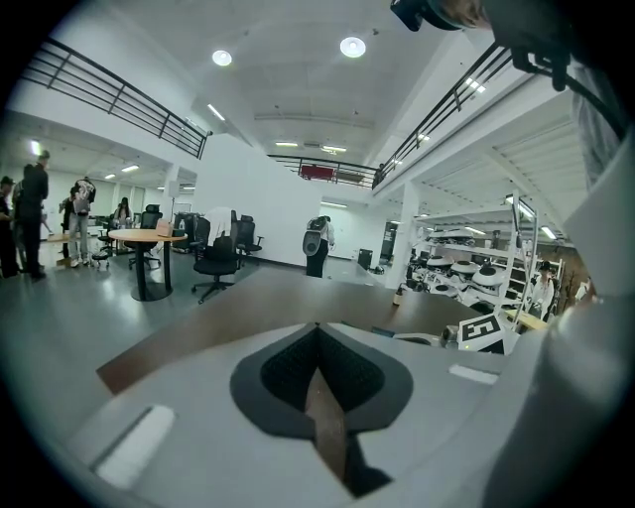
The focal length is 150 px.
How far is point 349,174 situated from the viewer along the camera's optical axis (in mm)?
5061

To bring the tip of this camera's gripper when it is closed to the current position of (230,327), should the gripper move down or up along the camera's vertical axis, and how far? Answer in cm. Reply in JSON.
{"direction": "down", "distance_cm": 12.2}

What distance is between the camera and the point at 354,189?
4948mm

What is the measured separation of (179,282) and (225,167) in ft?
10.705

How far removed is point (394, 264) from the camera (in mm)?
2902

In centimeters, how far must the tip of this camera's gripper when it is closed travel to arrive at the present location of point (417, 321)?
51.4

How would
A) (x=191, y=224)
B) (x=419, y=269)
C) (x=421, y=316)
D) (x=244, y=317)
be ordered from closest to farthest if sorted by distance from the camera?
(x=244, y=317) < (x=421, y=316) < (x=419, y=269) < (x=191, y=224)

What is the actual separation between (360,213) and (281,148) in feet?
19.281

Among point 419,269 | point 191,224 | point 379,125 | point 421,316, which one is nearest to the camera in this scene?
point 421,316

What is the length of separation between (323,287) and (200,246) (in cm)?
197.4

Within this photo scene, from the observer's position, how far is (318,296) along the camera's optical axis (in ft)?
1.873

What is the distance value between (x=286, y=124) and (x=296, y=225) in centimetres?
559.5

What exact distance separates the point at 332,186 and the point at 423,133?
3.156m

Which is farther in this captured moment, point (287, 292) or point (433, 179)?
point (433, 179)

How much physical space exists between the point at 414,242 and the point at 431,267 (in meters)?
0.764

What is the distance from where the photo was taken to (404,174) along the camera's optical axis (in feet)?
9.046

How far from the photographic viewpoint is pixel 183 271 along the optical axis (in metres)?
2.217

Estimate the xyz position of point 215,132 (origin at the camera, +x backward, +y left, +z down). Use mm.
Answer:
(-4829, 4416, -5231)

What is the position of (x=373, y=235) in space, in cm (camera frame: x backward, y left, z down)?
(-586.8, -233.4, -62.7)

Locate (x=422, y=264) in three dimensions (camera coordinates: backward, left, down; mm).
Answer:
(-2094, -1684, 214)

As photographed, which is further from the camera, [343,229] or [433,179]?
[343,229]

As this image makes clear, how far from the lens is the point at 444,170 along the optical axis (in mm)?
1803

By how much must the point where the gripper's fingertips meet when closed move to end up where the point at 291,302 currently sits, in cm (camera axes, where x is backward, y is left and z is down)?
(-37.2, 9.1, 11.7)

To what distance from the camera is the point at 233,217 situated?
76.04 inches

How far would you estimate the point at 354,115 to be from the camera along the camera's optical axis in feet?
15.148

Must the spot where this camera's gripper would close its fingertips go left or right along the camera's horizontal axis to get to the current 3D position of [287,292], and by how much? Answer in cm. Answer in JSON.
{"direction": "left", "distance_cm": 11.9}

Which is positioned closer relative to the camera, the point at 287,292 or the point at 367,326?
the point at 367,326
